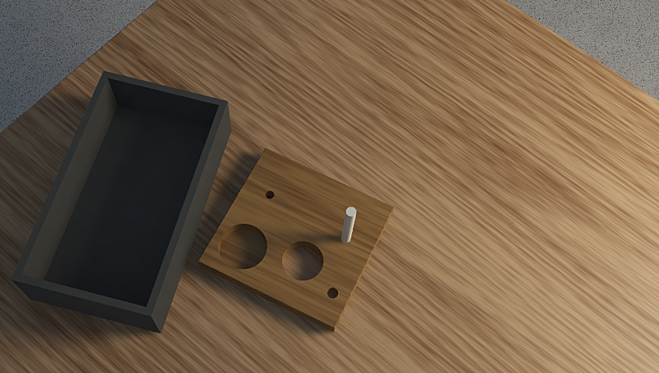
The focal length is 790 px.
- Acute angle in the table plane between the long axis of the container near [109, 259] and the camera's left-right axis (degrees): 76
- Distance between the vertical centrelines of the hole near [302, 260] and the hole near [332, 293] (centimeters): 4.1
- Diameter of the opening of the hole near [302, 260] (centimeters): 3.8
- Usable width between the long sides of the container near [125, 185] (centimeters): 11.0
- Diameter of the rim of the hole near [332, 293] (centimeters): 1.0
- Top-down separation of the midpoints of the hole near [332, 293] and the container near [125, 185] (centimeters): 20.4
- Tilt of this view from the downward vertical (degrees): 25
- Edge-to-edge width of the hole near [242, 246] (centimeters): 4.5
